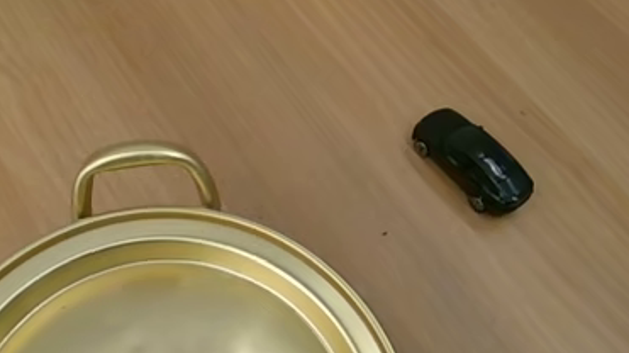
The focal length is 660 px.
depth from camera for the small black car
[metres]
0.325
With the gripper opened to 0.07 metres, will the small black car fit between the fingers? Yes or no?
yes
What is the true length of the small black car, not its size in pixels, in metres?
0.066
